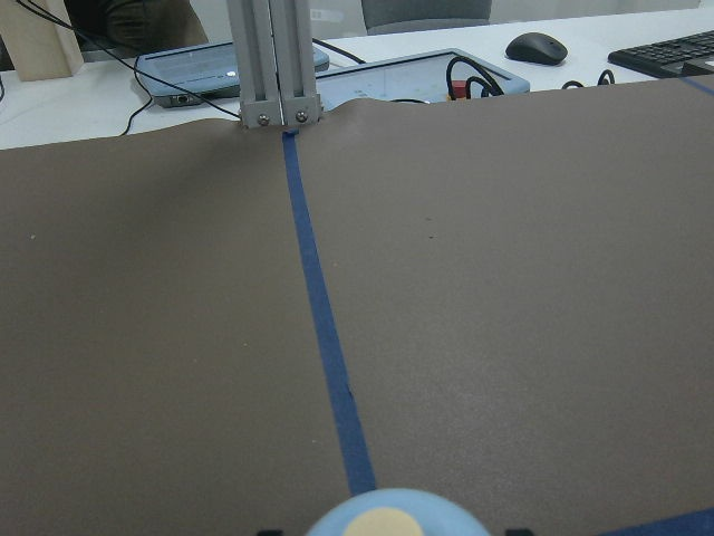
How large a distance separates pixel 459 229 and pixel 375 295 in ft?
0.249

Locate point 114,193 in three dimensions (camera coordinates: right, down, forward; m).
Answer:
(-0.169, -0.053, 0.361)

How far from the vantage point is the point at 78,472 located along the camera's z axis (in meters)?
0.199

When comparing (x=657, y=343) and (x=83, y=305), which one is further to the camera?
(x=83, y=305)

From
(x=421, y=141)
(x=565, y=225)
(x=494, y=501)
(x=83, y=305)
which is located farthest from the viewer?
(x=421, y=141)

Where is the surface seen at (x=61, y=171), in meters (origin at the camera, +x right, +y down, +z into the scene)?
(-0.224, -0.075, 0.393)

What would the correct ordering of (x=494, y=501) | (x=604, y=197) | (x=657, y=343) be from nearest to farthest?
(x=494, y=501)
(x=657, y=343)
(x=604, y=197)

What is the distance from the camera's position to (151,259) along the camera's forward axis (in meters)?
0.298

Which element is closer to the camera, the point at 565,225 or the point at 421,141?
the point at 565,225

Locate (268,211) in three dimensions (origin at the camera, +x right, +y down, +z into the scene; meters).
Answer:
(-0.057, -0.038, 0.332)

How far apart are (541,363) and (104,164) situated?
1.134 ft

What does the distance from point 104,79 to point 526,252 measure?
0.911m

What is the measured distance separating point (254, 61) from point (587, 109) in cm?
28.4

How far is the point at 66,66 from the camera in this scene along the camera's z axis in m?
0.946

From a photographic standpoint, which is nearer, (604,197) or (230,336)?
(230,336)

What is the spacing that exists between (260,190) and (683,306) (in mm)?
258

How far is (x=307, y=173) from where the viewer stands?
0.370 meters

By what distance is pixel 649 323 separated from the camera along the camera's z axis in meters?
0.243

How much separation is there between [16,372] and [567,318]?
26.0cm

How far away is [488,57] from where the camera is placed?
970mm

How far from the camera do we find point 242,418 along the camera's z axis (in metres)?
0.213

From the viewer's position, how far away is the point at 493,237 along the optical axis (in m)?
0.301

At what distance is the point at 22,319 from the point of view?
0.877ft
